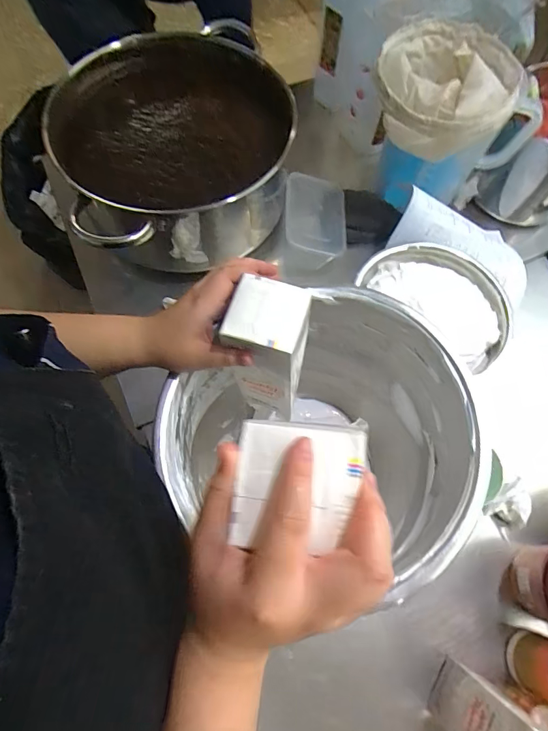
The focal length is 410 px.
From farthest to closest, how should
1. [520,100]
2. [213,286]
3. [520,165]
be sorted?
[520,165] > [520,100] > [213,286]

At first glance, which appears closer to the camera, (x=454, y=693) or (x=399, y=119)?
(x=454, y=693)

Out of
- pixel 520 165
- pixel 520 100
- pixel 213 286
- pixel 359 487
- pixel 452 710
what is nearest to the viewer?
pixel 359 487

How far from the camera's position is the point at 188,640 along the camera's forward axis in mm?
248

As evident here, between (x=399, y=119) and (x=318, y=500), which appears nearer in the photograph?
(x=318, y=500)

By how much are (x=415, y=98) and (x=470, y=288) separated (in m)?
0.308

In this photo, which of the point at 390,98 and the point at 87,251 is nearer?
the point at 390,98

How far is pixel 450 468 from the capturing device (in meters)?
0.504

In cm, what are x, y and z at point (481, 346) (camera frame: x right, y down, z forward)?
(34.0, -3.1, 67.3)

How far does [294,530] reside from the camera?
8.02 inches

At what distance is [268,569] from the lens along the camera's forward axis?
7.94 inches

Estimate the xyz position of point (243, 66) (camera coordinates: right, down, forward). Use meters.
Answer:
(-0.057, -0.558, 0.766)

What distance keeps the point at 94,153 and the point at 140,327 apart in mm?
474

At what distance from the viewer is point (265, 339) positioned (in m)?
0.375

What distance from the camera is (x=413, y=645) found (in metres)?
0.610

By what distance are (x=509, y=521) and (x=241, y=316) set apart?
0.572 m

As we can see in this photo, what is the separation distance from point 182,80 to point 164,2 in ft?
1.659

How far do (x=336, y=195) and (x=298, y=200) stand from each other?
9.1 cm

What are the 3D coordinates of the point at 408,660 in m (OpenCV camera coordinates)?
(0.196, 0.432, 0.602)

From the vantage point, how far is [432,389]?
0.517 meters

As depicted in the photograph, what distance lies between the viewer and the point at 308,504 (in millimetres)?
208

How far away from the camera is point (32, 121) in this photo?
1.128m

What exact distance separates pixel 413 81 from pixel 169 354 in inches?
21.29
